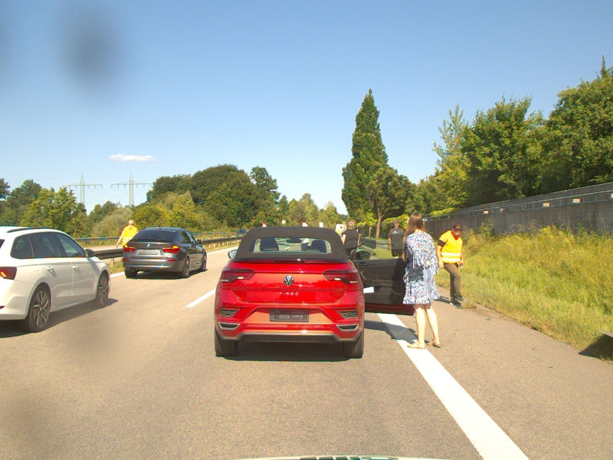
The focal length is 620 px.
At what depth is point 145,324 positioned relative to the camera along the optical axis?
32.3ft

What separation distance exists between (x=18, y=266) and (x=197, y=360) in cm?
316

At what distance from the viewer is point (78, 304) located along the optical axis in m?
10.5

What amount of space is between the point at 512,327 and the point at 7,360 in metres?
7.23

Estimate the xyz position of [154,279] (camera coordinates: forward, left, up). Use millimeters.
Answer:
(17946, 4375, -1361)

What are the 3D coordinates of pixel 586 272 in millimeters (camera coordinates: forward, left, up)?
(15120, -6889, -1006)

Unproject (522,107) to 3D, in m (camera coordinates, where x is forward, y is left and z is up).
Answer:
(29.03, -10.21, 5.51)

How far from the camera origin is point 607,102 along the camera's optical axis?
21.1m

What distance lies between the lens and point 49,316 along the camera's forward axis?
30.8 feet

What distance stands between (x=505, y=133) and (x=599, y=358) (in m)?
23.5

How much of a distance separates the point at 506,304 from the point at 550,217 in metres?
11.5

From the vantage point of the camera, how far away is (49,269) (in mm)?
9279

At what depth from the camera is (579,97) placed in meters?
21.2

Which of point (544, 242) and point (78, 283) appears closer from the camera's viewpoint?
point (78, 283)

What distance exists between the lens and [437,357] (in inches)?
293

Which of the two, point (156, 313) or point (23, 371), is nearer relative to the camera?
point (23, 371)

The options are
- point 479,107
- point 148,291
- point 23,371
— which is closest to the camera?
point 23,371

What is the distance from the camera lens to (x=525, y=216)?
24.9 meters

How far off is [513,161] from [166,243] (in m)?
19.1

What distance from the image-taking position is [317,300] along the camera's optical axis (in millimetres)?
6815

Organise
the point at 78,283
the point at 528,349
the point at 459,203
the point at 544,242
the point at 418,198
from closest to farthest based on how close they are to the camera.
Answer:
the point at 528,349 < the point at 78,283 < the point at 544,242 < the point at 459,203 < the point at 418,198

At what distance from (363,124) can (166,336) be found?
57619 millimetres

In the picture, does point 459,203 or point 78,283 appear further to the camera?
point 459,203
